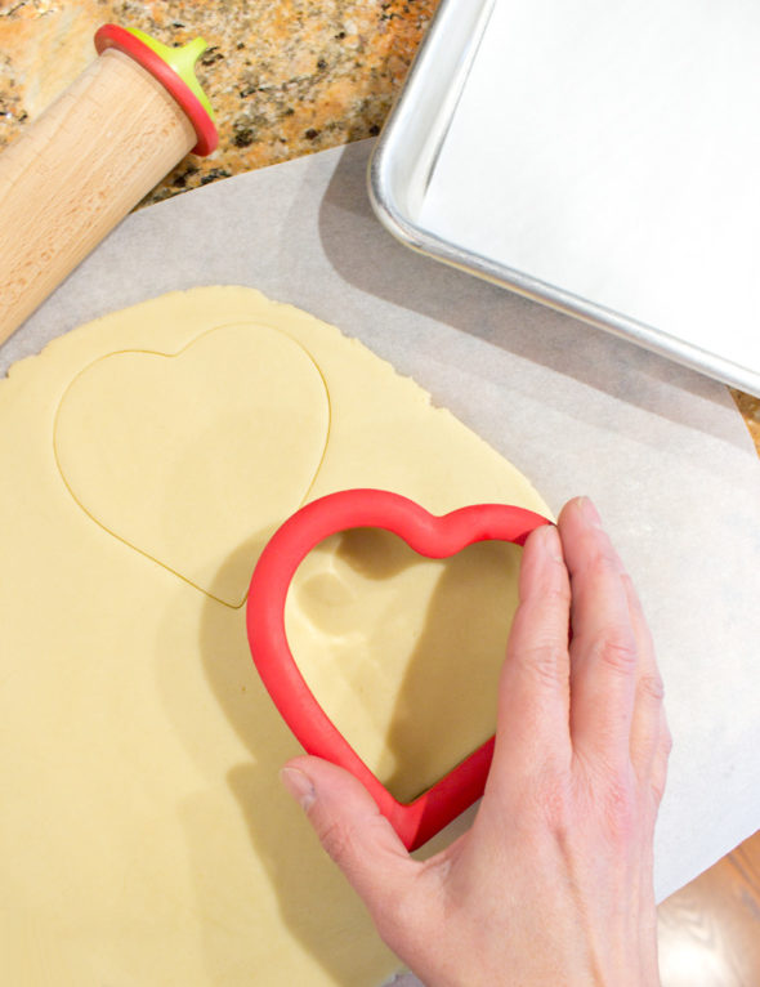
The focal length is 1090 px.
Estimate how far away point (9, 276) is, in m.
0.415
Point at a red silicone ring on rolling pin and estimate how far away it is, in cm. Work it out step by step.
Position in the image: (165, 80)
Opposite edges: (107, 25), (218, 142)
Apparent span = √((218 − 107)² + (142 − 25)²) = 161 px
Physical span ≈ 6.2 cm
Distance from the camera = focal length × physical span ÷ apparent span = 1090 × 6.2 ÷ 161 = 42.0 cm
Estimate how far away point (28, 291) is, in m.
0.425
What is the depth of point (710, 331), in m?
0.440
